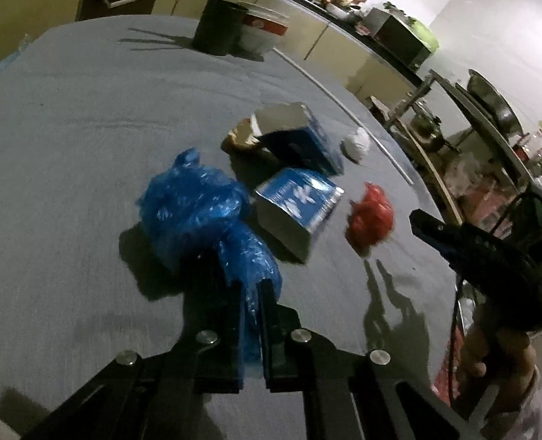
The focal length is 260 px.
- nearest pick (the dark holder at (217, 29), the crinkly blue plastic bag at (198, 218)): The crinkly blue plastic bag
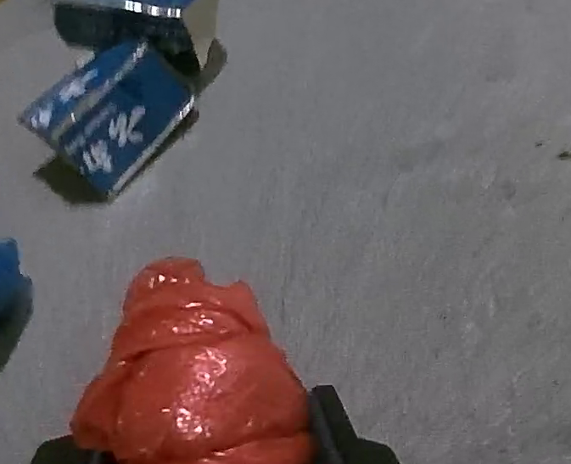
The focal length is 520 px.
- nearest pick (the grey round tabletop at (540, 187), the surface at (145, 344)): The surface at (145, 344)
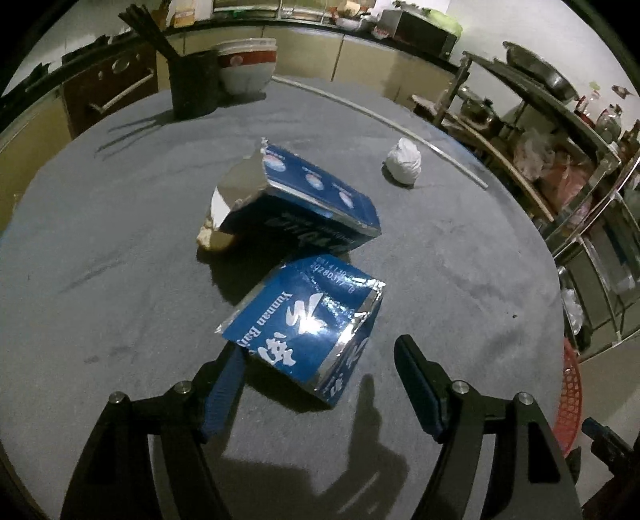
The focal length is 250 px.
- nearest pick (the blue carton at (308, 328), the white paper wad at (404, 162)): The blue carton
